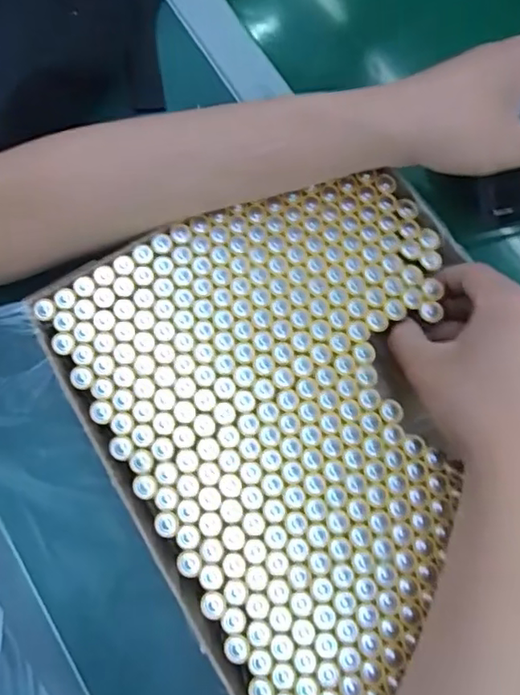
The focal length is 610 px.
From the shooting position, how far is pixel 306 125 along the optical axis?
352 mm

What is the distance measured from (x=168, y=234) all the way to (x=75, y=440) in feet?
0.46

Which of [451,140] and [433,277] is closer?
[451,140]

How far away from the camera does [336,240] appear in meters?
0.40

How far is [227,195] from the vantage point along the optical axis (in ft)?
1.22

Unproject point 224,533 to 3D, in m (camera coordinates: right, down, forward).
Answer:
(-0.022, 0.106, 0.347)

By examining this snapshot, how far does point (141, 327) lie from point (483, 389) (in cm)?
19.6

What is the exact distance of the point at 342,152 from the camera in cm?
36.0

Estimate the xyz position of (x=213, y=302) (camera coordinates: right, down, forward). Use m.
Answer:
(-0.031, -0.028, 0.381)

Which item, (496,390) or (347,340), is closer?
(496,390)

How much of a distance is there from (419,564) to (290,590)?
0.245ft

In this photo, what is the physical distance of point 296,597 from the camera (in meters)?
0.34

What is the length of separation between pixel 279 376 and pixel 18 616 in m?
0.23

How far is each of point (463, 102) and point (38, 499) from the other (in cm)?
34.5

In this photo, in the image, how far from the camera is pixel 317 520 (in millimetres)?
357

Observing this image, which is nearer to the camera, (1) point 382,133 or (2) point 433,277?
(1) point 382,133

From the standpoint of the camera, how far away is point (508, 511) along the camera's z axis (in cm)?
31.9

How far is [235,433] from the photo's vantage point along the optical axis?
36.1cm

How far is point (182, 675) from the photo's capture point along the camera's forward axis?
1.089 feet

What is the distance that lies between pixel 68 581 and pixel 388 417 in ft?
0.71

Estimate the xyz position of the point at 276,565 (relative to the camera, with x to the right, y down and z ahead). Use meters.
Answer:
(0.007, 0.122, 0.347)
